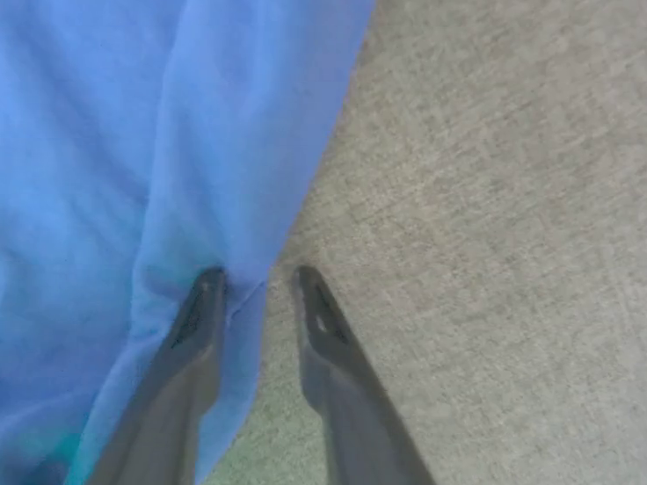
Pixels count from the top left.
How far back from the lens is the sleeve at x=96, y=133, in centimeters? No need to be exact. 8 centimeters
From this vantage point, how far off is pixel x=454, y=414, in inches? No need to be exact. 4 inches
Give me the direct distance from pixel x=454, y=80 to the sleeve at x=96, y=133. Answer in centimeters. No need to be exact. 8 centimeters
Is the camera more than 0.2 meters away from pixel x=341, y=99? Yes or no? no
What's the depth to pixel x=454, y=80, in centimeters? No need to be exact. 9 centimeters
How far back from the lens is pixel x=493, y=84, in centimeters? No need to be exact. 9 centimeters
